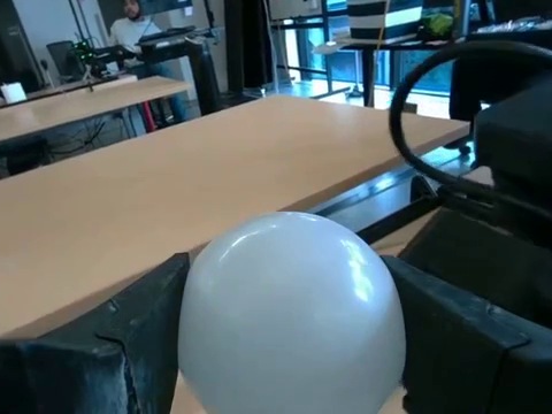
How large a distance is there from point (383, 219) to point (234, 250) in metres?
0.597

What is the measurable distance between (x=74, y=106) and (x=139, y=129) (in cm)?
43.2

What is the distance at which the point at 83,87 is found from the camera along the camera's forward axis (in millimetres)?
2582

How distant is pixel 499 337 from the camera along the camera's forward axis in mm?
65

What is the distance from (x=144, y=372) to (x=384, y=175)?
28.84 inches

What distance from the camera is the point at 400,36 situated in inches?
86.56

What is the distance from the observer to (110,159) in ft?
3.105

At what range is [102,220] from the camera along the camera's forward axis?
2.119 ft

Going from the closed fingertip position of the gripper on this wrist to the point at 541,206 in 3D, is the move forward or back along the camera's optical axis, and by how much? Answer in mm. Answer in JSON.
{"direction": "forward", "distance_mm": 56}

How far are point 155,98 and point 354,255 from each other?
7.005ft

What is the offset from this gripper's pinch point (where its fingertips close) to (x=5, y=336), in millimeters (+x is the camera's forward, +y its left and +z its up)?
(307, 328, -136)

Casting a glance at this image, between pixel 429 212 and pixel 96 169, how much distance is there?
0.760 meters

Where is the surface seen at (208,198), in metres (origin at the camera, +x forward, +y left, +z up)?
(0.668, 0.123, 0.016)

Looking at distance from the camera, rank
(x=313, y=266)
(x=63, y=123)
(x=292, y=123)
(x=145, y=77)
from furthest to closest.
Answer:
(x=145, y=77)
(x=63, y=123)
(x=292, y=123)
(x=313, y=266)

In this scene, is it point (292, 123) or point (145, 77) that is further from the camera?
point (145, 77)

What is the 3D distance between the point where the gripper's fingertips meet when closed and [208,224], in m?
0.486

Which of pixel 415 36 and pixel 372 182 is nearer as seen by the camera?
pixel 372 182

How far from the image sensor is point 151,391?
0.074 metres

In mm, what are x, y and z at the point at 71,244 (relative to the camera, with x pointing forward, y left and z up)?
(584, 337, -62)

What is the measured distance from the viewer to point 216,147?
0.915 m

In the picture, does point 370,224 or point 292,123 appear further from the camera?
point 292,123

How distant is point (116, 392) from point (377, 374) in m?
0.053

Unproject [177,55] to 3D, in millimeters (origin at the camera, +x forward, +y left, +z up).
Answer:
(2681, 725, 1109)

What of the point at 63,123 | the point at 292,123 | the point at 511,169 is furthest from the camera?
the point at 63,123

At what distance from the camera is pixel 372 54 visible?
258.1 cm

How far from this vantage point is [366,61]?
2.652 metres

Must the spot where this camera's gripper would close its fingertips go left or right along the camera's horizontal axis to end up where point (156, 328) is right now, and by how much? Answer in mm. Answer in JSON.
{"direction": "left", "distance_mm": 25}
